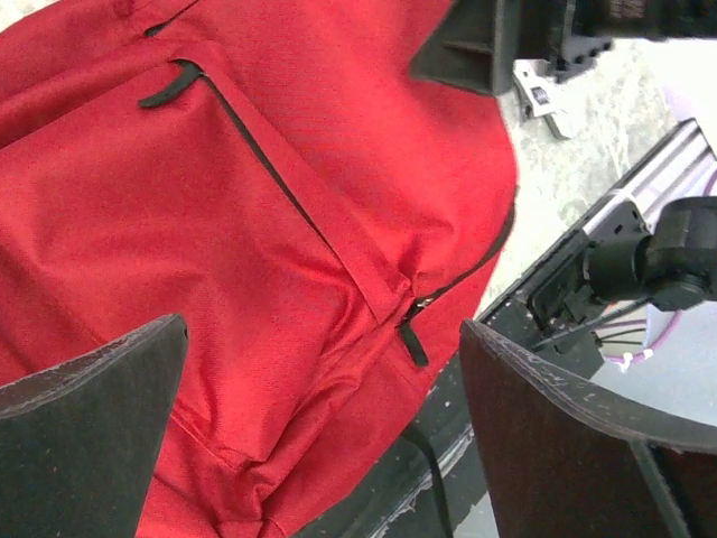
Question: Estimate the camera's range to the spot at (x=296, y=105).
Answer: 349 mm

Question: Say whether the spot at (x=223, y=220) sits closer to the lens than the spot at (x=391, y=420) does.
Answer: yes

Question: Which object, the spot at (x=212, y=409) or the spot at (x=585, y=327), has more distance to the camera?
Answer: the spot at (x=585, y=327)

Question: Is the spot at (x=261, y=135) less than 240 mm away from where the picture was taken?
Answer: no

Question: dist the spot at (x=261, y=135) to the spot at (x=585, y=327)?
Answer: 378 mm

Question: Depth to the spot at (x=457, y=268), please.
Answer: 376 mm

Question: Estimate the distance that separates the spot at (x=223, y=220) and the spot at (x=296, y=105).
Answer: 103 mm

